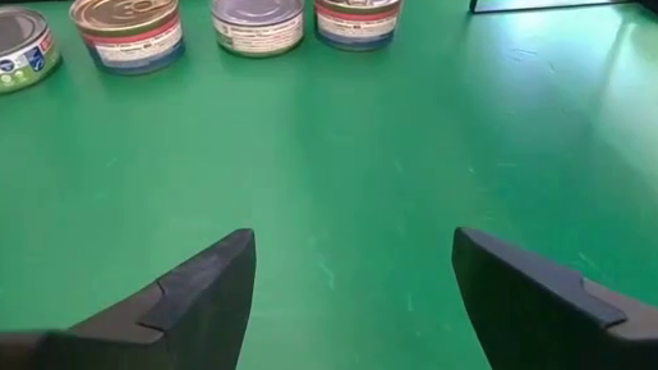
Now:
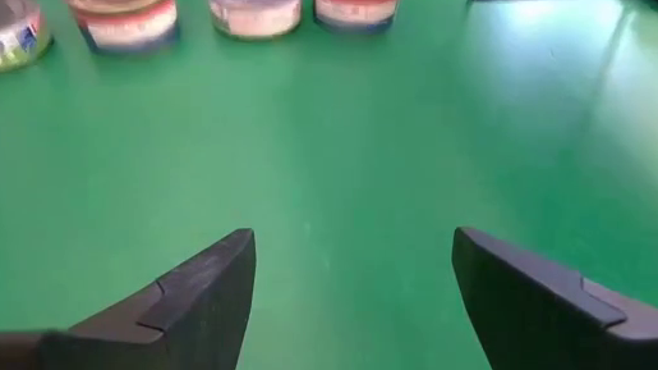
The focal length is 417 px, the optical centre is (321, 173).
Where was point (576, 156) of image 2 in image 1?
[578, 166]
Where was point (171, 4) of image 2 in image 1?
[176, 22]
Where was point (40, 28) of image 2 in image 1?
[48, 48]
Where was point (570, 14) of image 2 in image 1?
[569, 26]
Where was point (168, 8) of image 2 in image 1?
[173, 26]
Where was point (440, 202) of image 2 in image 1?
[442, 214]
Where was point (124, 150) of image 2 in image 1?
[130, 165]
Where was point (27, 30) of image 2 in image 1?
[36, 49]
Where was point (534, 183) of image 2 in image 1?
[536, 194]
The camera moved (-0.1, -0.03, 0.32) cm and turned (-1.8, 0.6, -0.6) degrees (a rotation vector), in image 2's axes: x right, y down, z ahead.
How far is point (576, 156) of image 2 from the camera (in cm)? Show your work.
Same point in image 1: (578, 166)
Lens distortion: small
Without the rotation = (578, 166) rotated by (1.8, -0.6, 0.6) degrees = (572, 156)
Shift in x = 572 − 576 = -4 px, too small to triangulate
Depth ≈ 28.1 cm
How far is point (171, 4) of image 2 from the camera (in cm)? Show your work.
Same point in image 1: (176, 22)
Lens distortion: small
Without the rotation = (176, 22) rotated by (1.8, -0.6, 0.6) degrees = (171, 5)
Shift in y = 5 − 4 = 1 px, too small to triangulate
Depth ≈ 34.6 cm
